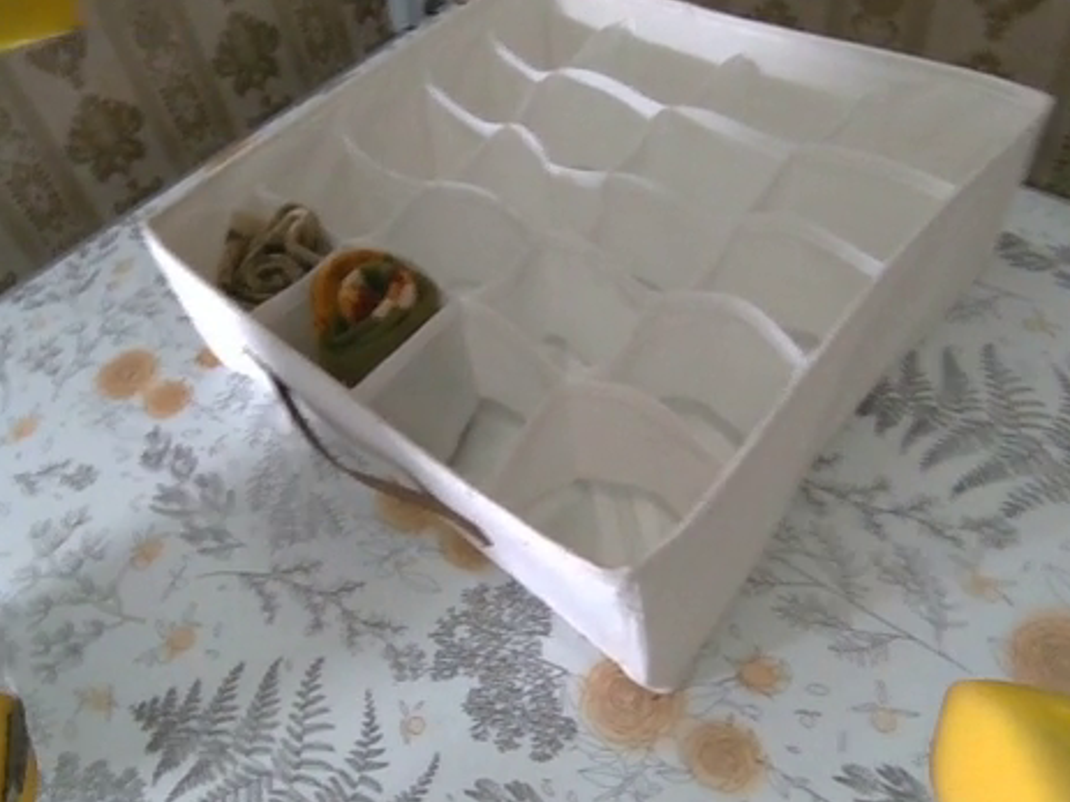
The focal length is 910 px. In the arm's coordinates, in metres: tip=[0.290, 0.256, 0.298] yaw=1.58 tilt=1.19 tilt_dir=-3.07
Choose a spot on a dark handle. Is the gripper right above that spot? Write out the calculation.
Dark handle: pixel (317, 442)
Spot straight below the gripper: below the picture
Offset right in the picture ≈ -0.120 m
Offset up in the picture ≈ 0.260 m
Picture right, in the arm's axes = (cos(yaw), sin(yaw)) = (cos(1.58), sin(1.58)) = (-0.009, 1.000)
Picture up, in the arm's axes = (-sin(yaw), cos(yaw)) = (-1.000, -0.009)
Move = offset right × picture right + offset up × picture up = -0.120 × (-0.009, 1.000) + 0.260 × (-1.000, -0.009) = (-0.259, -0.122) m
New position = tip + move = (0.290, 0.256) + (-0.259, -0.122) = (0.031, 0.134) m
Length of the move = √((-0.259)² + (-0.122)²) = 0.286 m
Lined up (within 0.02 m)? 0.286 ≥ 0.02, so no
